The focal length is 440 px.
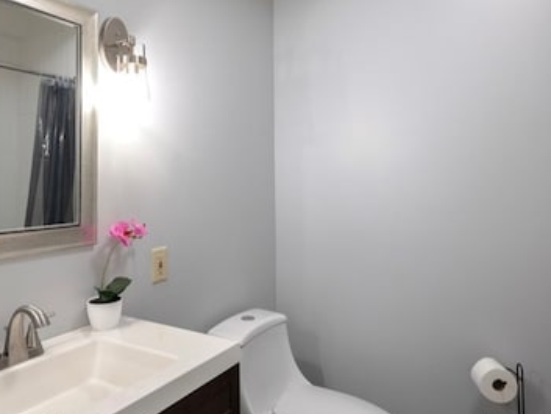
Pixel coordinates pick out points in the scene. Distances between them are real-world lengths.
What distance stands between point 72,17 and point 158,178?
0.53 m

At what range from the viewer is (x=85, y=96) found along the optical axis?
45.3 inches

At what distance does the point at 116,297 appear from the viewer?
3.93ft

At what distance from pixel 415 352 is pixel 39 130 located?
5.05 ft

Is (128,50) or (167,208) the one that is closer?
(128,50)

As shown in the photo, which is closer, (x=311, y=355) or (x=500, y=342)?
(x=500, y=342)

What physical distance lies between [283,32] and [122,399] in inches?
65.9

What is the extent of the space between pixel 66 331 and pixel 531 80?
5.50ft

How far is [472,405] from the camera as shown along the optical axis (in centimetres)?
168

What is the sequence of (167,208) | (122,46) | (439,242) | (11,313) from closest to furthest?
(11,313) → (122,46) → (167,208) → (439,242)

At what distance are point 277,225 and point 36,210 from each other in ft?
3.73

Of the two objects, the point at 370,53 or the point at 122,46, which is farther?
the point at 370,53

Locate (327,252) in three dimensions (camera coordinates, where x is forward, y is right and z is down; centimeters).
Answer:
(192, 22, 19)

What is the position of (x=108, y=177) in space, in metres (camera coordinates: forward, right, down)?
(1.24, -0.49, -0.09)

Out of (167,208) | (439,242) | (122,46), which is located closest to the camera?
(122,46)

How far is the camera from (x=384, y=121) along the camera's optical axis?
1.77 meters

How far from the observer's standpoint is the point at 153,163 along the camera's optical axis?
138 centimetres

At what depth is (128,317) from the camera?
1.29 meters

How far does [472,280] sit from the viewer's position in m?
1.66

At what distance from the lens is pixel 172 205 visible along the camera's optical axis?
4.79ft

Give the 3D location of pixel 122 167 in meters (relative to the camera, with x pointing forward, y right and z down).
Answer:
(1.28, -0.46, -0.12)

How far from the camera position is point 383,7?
1.75 m

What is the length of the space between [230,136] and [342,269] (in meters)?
0.73
